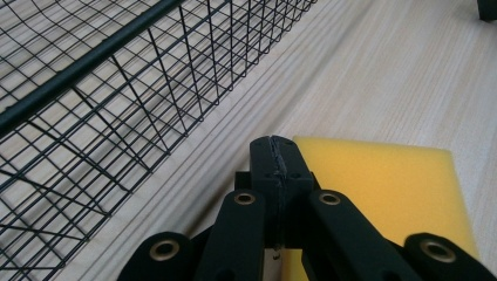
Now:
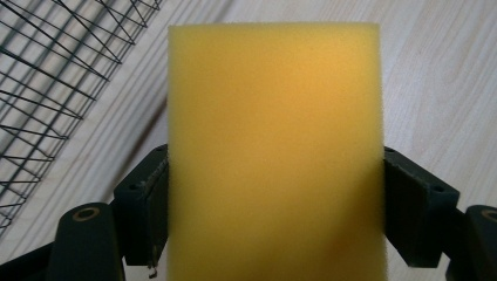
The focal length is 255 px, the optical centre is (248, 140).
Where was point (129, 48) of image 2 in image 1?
[210, 108]
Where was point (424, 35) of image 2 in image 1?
out of view
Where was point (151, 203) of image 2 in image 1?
on the gripper
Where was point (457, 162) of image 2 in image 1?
out of view
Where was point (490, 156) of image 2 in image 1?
out of view
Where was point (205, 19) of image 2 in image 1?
[287, 89]
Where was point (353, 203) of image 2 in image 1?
out of view
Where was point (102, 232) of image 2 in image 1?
on the gripper
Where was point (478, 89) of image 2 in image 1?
out of view
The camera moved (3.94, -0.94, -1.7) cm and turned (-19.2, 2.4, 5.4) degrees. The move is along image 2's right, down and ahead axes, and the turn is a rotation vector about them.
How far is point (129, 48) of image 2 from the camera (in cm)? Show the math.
In image 1: (210, 108)
Lens distortion: small
Without the rotation = (210, 108) rotated by (19.2, -2.4, -5.4) degrees = (187, 18)
Parallax in x = 187 - 129 = 58 px
Pixels from centre = 187 - 248 = -61 px
Depth = (focal length * move right - pixels from centre * move ahead) / parallax = (255 * 3.94 - (-61) * (-1.7)) / 58 = (1004.7 - 103.7) / 58 = 901 / 58 = 15.5 cm
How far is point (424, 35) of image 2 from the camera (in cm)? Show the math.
In image 1: out of view, so can't triangulate
Depth by eye ~ 16.4 cm
